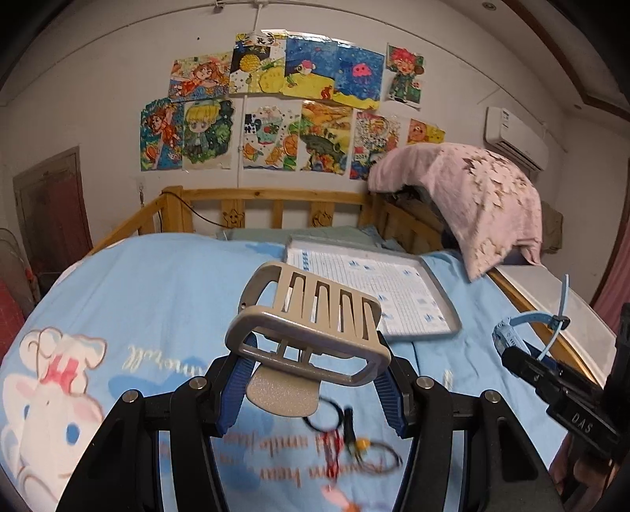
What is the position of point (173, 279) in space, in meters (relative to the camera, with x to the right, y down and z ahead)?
(-0.224, 0.009, 0.351)

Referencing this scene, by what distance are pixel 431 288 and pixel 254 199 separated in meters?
0.92

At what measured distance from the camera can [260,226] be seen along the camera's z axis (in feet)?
4.01

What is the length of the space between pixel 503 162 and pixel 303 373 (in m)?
0.89

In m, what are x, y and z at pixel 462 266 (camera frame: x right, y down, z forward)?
(0.411, -0.021, 0.567)

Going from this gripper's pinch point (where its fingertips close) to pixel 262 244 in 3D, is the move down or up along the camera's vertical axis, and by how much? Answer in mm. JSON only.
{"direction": "up", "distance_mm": 102}

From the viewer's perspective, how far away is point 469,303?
0.48m

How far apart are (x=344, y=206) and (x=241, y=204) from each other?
1.742 feet

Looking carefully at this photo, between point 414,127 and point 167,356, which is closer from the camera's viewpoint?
point 167,356

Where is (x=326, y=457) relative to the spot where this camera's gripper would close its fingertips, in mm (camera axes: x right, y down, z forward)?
(18, 182, 98)

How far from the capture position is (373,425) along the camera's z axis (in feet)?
0.89

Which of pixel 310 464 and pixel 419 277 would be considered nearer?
pixel 310 464

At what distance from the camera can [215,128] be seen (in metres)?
0.93

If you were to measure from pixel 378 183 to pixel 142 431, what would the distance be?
3.827ft

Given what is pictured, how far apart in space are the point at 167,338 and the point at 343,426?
26.2 cm

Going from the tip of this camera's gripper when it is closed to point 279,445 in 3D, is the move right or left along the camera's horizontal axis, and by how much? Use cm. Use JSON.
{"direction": "left", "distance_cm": 3.8}

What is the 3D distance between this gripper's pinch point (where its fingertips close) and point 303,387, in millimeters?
40

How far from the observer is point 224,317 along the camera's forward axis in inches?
14.02

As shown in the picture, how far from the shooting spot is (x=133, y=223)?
0.67 metres

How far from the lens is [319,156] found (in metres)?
1.11

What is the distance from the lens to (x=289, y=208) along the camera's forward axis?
47.12 inches

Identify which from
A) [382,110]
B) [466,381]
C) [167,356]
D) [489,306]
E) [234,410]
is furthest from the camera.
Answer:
[382,110]

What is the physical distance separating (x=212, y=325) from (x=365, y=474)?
0.966 feet

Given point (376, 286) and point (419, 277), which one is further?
point (419, 277)

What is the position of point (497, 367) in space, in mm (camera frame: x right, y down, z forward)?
(339, 169, 321)

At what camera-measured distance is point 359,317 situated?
8.5 centimetres

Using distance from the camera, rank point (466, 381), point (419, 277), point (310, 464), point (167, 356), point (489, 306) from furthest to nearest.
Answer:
point (419, 277) → point (489, 306) → point (466, 381) → point (167, 356) → point (310, 464)
